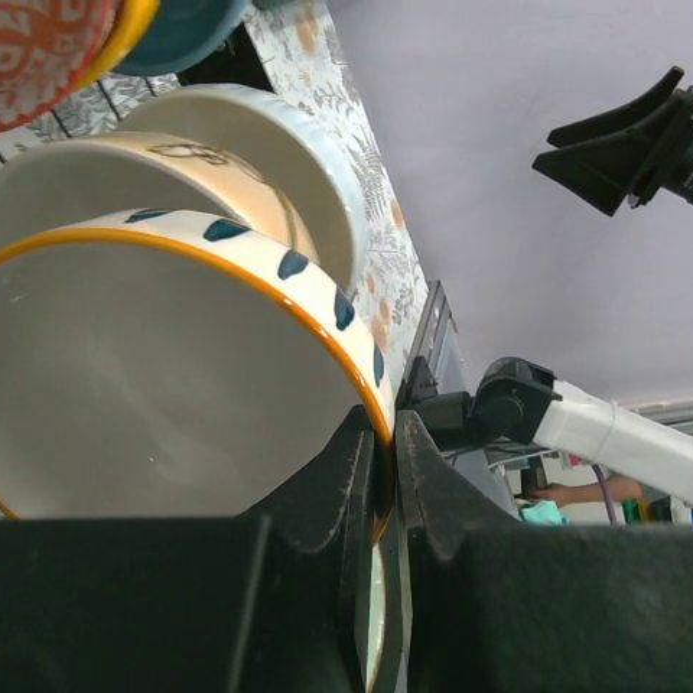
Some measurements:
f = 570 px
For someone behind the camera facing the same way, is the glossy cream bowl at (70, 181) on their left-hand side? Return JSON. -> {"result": "yes"}
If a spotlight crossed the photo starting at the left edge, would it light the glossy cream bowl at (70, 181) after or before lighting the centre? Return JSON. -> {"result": "before"}
